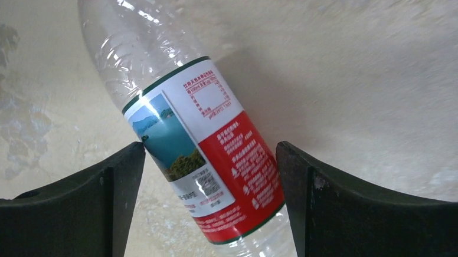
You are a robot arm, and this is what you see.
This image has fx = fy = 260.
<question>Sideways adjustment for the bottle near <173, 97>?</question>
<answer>From here, 1.7 centimeters to the left.</answer>
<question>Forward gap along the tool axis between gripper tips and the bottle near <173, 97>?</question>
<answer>It's 0.5 centimeters.</answer>
